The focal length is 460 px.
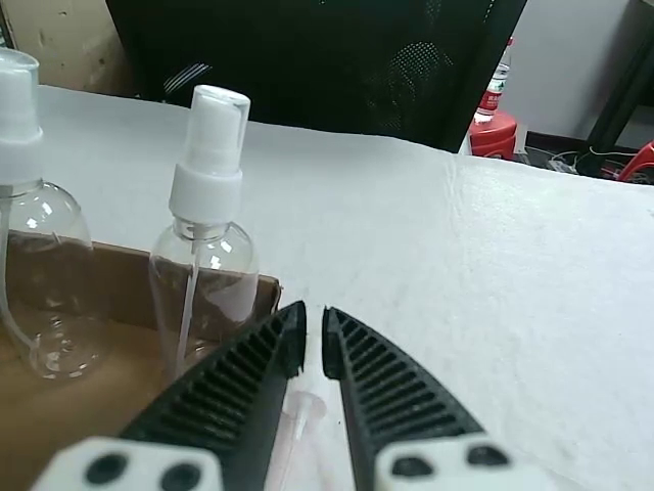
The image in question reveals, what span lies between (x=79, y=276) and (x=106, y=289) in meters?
0.04

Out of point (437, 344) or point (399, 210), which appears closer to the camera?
point (437, 344)

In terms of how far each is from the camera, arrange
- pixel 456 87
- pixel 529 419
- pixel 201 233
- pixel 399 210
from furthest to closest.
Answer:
pixel 456 87, pixel 399 210, pixel 529 419, pixel 201 233

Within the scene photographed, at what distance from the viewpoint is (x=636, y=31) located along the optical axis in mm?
1689

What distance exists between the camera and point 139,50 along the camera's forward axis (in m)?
0.56

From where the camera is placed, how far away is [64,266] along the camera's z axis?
0.19 metres

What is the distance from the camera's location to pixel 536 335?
0.938 feet

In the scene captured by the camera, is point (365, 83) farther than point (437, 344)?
Yes

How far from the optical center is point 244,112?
0.14 meters

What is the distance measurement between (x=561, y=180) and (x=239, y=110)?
0.38 metres

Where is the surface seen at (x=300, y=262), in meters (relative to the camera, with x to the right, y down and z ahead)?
(-0.024, 0.011, 0.307)

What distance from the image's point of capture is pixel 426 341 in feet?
0.89

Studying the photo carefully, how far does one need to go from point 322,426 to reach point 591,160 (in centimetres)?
199.9

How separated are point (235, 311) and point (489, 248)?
0.23 metres

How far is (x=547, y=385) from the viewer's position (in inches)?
10.19

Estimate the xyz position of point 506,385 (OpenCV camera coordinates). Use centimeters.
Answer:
(9.4, 7.7, 25.5)

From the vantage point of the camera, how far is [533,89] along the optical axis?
1867 millimetres

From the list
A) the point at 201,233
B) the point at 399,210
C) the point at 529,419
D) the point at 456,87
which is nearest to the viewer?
the point at 201,233

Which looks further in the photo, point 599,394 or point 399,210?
point 399,210

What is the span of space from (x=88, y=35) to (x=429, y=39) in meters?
1.09

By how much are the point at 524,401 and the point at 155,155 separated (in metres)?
0.33

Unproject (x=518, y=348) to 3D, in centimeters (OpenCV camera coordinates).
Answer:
(10.9, 6.1, 27.6)

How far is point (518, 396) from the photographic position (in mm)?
250
